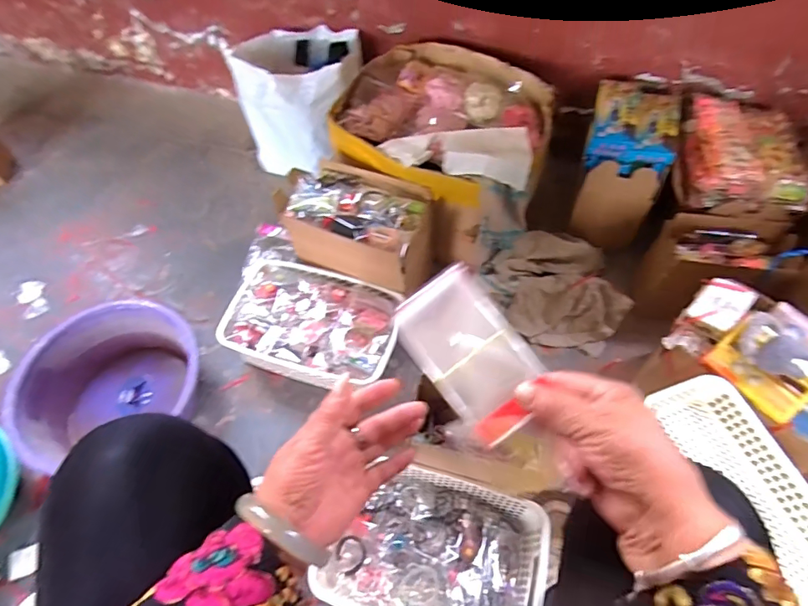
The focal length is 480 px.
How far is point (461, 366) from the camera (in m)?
0.335
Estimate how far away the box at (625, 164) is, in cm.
93.8
